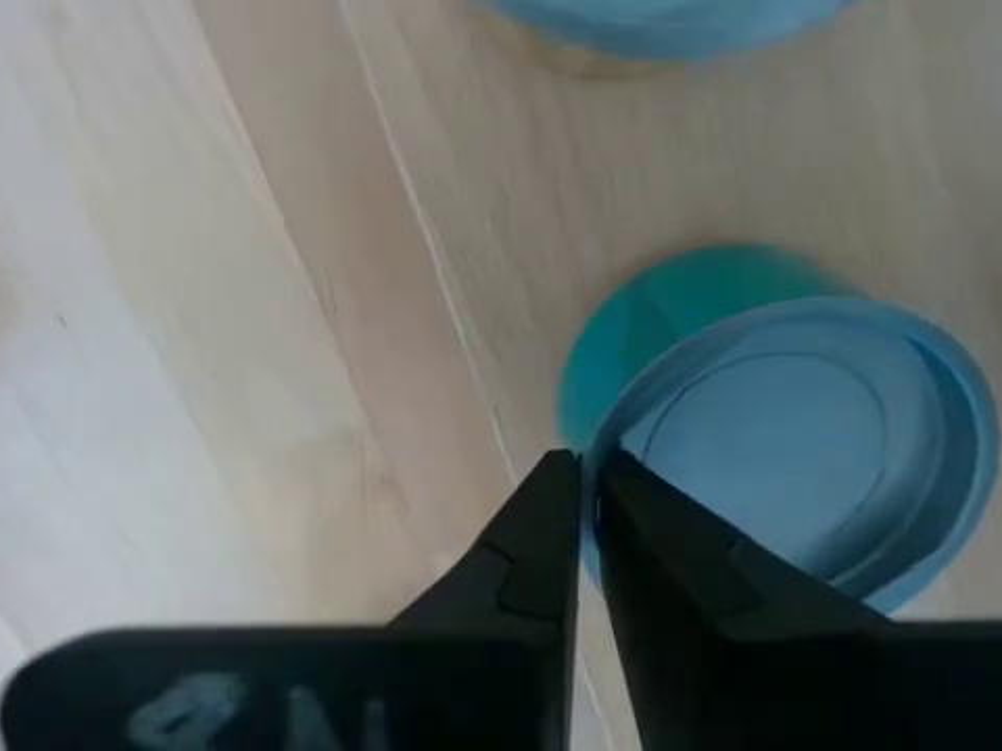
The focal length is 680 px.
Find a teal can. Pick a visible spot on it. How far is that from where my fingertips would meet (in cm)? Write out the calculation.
Where the fingertips would meet: at (581, 486), depth ≈ 10.9 cm
Teal can: at (790, 426), depth ≈ 11.3 cm
Ahead = object depth - fingertip depth = 11.3 - 10.9 = 0.4 cm
Right of the fingertips ≈ 3.5 cm
Down from the fingertips ≈ -0.9 cm
Total distance = sqrt(ahead^2 + right^2 + down^2) = sqrt(0.4^2 + 3.5^2 + (-0.9)^2) = 3.6 cm
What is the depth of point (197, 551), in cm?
20.6
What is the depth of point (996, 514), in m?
0.145
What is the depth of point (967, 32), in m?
0.113
